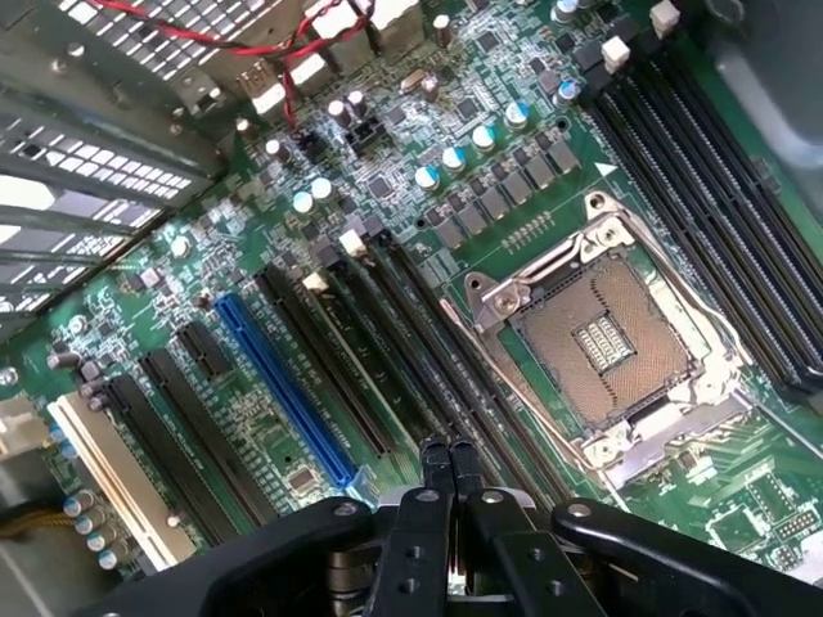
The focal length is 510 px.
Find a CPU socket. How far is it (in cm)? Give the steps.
Position in the image: (605, 341)
Opposite edges: (539, 254), (686, 438)
Size in the image = √((686 - 539)² + (438 - 254)²) = 236 px
Real size ≈ 8.8 cm
Depth = focal length × real size / size in the image = 510 × 8.8 / 236 = 19.0 cm
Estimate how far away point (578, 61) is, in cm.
18.9
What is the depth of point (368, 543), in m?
0.101
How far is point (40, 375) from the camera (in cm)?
22.3
